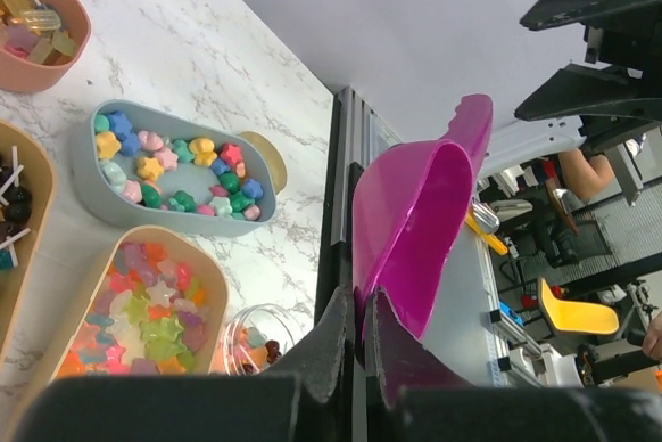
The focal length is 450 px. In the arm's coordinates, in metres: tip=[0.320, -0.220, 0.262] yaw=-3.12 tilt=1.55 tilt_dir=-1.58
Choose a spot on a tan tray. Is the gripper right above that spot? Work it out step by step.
Tan tray: at (39, 177)
Where the gripper would land: (59, 426)
Offset right in the image: about -0.081 m
Offset up in the image: about 0.142 m
Image right, in the arm's axes = (cos(yaw), sin(yaw)) = (cos(-3.12), sin(-3.12)) = (-1.000, -0.022)
Image up, in the arm's axes = (-sin(yaw), cos(yaw)) = (0.022, -1.000)
Move = offset right * image right + offset up * image up = -0.081 * (-1.000, -0.022) + 0.142 * (0.022, -1.000) = (0.084, -0.140) m
New position = tip + move = (0.320, -0.220) + (0.084, -0.140) = (0.404, -0.360) m
Length of the move = sqrt(0.084^2 + (-0.140)^2) = 0.163 m
Lined up (within 0.02 m)? 0.163 >= 0.02, so no
